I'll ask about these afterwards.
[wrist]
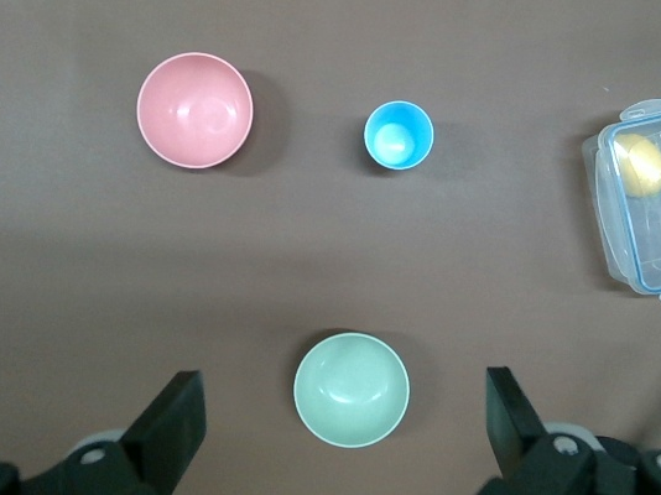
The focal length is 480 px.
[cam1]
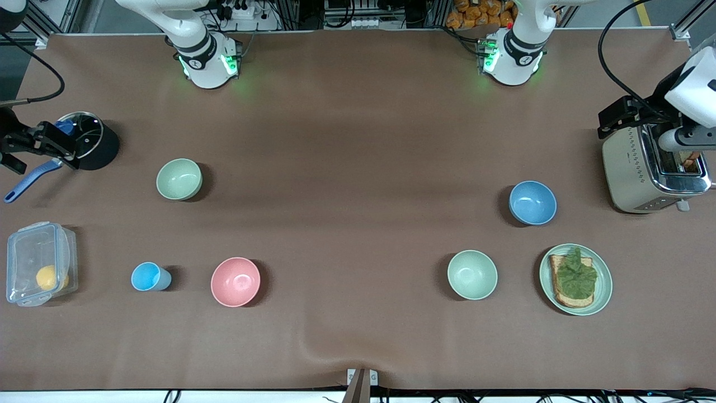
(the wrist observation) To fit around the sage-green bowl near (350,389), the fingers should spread fourteen centimetres.
